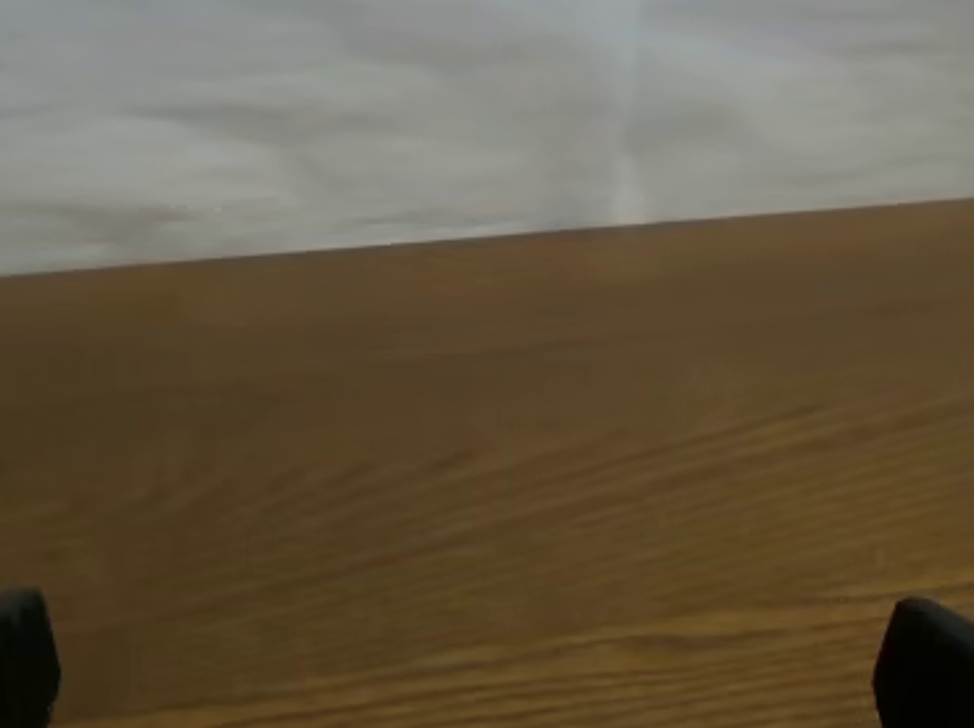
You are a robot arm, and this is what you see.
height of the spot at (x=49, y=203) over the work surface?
about 5.1 cm
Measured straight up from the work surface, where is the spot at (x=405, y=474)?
about 0.0 cm
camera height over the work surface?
about 25.6 cm
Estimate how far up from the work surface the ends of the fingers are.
about 17.8 cm
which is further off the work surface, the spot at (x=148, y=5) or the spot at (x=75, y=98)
the spot at (x=148, y=5)
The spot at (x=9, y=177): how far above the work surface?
about 7.2 cm
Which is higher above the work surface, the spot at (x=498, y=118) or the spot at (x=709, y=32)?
the spot at (x=709, y=32)
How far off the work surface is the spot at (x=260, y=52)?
about 14.6 cm
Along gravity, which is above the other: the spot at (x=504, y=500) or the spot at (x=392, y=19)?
the spot at (x=392, y=19)
